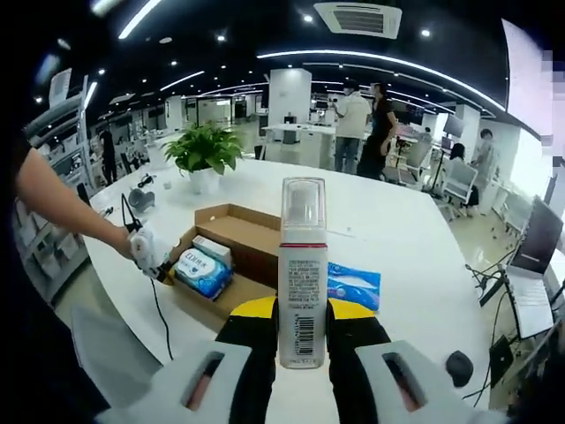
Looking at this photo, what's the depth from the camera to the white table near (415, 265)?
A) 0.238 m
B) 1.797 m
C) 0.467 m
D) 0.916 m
C
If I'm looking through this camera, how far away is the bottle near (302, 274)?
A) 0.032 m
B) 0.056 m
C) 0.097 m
C
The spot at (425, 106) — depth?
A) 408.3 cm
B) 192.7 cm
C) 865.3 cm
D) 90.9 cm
A
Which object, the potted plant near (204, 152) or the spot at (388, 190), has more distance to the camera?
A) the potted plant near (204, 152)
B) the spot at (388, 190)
B
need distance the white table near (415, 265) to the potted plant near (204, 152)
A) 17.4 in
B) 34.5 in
B
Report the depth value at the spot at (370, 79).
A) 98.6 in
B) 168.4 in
B
